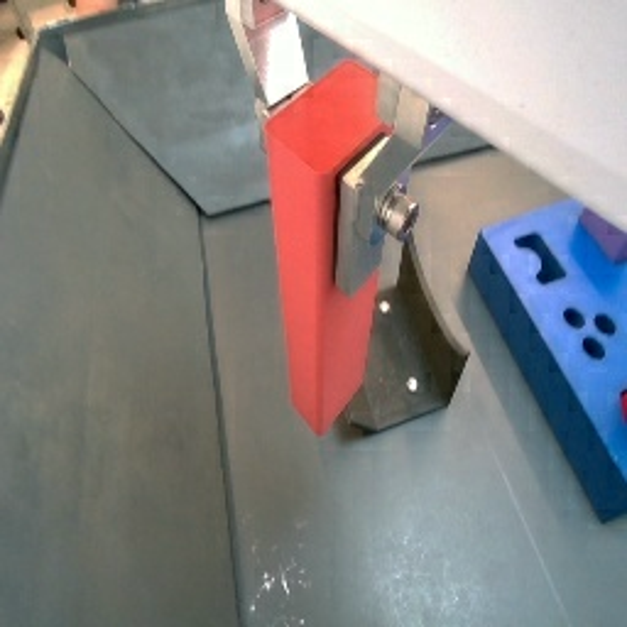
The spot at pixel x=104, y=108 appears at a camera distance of 0.48 m.
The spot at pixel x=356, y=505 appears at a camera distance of 0.34 m.
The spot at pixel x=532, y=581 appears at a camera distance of 0.31 m.
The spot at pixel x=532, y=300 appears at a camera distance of 0.37 m.
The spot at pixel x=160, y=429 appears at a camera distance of 0.33 m.
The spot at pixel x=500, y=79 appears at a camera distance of 0.06 m.
